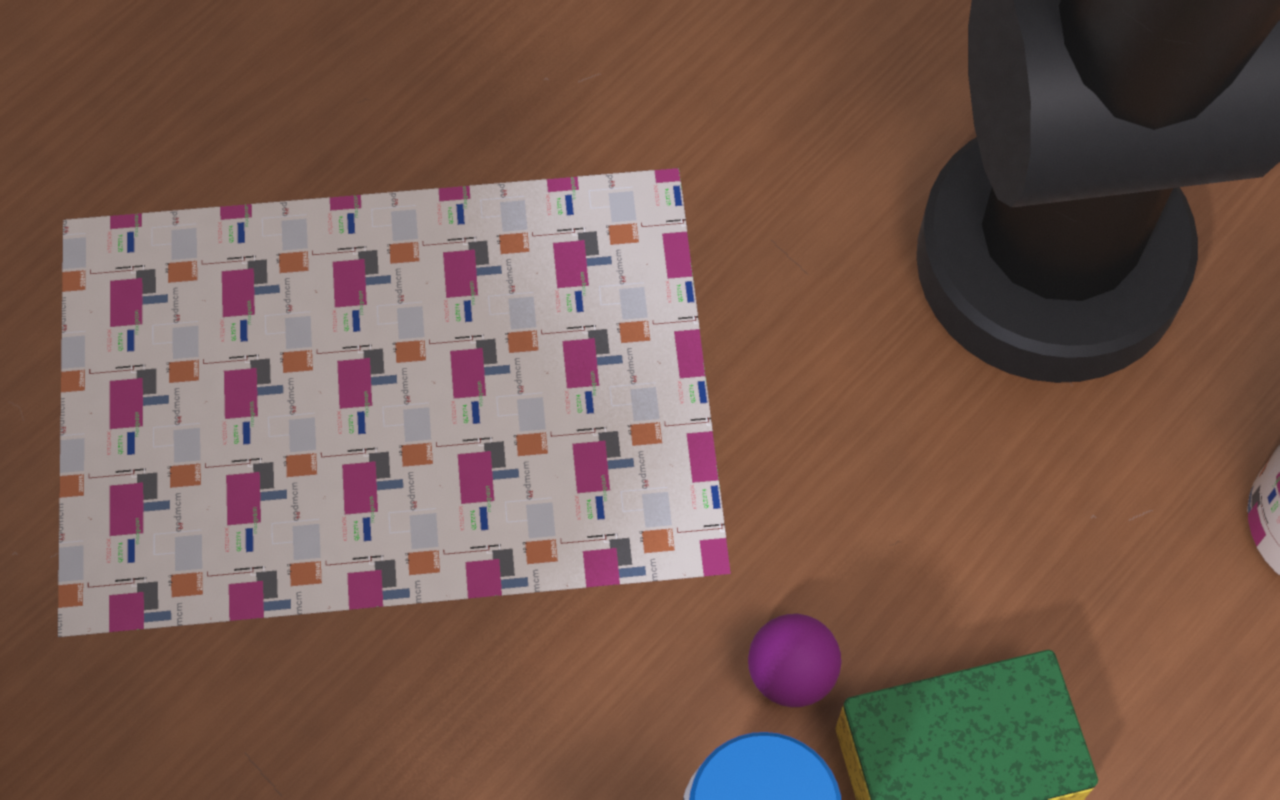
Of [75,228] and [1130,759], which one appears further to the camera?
[75,228]

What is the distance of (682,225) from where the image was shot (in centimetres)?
100.8

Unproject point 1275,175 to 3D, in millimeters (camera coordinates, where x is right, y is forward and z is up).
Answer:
(310, 1023, 109)

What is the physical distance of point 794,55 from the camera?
1.049m

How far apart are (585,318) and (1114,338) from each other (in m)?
0.243

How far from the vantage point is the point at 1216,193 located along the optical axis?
101.9cm

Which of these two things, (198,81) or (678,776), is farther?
(198,81)

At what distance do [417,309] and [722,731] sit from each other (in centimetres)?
24.7

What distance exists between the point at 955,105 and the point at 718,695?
0.325 metres

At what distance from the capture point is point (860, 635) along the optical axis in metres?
0.924

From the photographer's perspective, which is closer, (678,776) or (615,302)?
(678,776)

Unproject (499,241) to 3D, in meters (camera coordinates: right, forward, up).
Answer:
(-0.067, 1.004, 0.076)

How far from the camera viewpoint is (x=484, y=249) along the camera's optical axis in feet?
3.287

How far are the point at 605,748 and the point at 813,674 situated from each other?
97 mm

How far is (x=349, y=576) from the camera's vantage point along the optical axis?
933mm

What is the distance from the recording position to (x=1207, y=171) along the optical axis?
83.5 cm

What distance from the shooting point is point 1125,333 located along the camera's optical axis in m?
0.947
